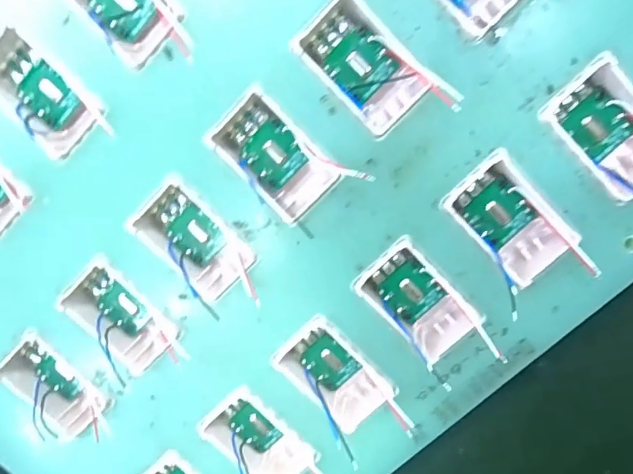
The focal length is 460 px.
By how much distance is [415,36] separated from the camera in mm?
111

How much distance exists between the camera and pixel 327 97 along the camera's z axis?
0.381ft

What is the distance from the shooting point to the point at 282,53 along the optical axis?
0.113 metres

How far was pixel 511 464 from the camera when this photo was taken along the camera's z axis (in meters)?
0.166

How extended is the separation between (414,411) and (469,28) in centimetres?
10.4

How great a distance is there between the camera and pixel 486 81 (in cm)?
11.3

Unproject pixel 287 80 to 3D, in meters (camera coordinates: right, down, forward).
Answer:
(-0.007, -0.039, 0.115)

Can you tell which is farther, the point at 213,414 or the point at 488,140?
the point at 213,414

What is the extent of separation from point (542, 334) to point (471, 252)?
3.1 cm

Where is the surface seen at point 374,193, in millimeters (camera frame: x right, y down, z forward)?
(15, -11, 121)

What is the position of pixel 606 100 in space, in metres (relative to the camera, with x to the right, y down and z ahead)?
(0.075, -0.035, 0.119)

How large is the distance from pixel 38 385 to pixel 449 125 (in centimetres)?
14.5

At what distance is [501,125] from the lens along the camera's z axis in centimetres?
11.5

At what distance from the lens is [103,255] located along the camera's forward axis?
12.8 cm

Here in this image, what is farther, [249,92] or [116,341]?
[116,341]

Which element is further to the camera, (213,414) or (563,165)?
(213,414)

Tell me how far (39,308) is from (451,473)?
0.152 m

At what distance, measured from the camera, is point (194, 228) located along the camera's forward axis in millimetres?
133

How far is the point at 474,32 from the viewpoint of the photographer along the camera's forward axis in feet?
0.362

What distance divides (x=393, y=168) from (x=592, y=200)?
5.2 centimetres

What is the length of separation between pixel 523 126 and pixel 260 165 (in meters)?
0.069
